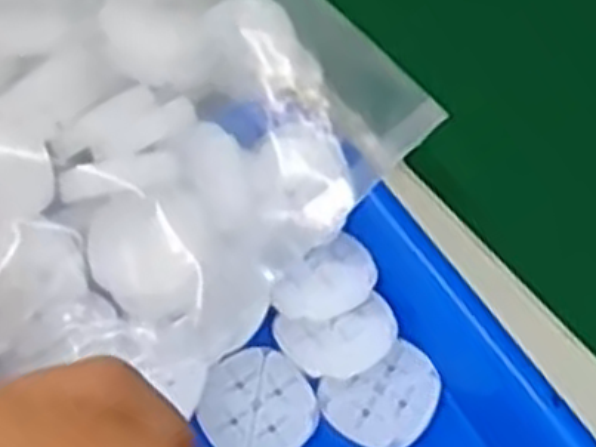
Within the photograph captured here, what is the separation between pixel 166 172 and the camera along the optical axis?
33.2cm

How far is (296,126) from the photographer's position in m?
0.34

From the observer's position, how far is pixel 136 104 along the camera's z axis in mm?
331

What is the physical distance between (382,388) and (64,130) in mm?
127

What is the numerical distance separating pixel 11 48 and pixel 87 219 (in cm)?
5.8

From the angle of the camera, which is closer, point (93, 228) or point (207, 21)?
point (93, 228)

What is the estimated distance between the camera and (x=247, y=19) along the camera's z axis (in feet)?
1.17

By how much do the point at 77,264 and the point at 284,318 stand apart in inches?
2.88

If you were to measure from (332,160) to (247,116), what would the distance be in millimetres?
36

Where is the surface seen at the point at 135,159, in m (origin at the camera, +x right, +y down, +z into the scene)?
(-0.050, -0.020, 0.330)

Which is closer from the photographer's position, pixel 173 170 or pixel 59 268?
pixel 59 268

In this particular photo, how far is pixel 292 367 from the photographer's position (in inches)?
13.32

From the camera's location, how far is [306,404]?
0.34 meters

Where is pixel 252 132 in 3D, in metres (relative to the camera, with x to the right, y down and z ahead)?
(-0.015, -0.030, 0.357)

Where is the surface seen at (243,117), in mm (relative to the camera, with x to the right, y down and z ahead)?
(-18, -35, 357)

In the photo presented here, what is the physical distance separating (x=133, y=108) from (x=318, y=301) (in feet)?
0.27

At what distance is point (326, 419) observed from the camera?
1.103 ft

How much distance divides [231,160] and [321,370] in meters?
0.07

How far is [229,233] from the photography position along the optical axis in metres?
0.34

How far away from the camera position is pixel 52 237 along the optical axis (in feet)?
0.98
